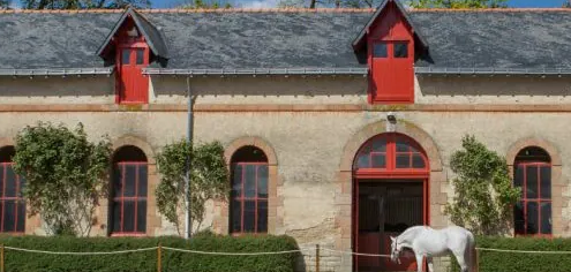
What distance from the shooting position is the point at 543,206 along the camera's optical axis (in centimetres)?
1837

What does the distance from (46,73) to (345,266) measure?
9.09 m

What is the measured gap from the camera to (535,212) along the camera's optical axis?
1840 centimetres

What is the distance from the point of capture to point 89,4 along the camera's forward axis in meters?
38.2

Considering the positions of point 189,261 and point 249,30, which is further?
point 249,30

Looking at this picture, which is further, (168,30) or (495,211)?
(168,30)

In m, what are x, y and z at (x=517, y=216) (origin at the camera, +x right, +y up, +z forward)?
(5.93, -2.06, 18.45)

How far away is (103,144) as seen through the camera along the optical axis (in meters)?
19.7

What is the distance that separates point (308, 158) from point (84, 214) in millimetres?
5898

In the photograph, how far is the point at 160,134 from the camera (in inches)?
773

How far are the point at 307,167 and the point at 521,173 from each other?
5.51 m

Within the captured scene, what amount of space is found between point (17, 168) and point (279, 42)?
24.3 feet

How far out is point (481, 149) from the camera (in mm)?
18134

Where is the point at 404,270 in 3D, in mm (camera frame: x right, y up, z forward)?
(3077, -3476, 18986)

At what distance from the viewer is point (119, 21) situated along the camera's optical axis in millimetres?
19721

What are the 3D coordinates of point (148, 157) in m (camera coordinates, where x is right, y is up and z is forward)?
(-3.48, -0.54, 19.64)

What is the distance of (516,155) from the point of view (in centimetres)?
1833

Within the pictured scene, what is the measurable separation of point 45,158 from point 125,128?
6.65 feet

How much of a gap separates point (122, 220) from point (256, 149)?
3.91m

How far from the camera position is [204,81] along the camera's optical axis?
19.6 m
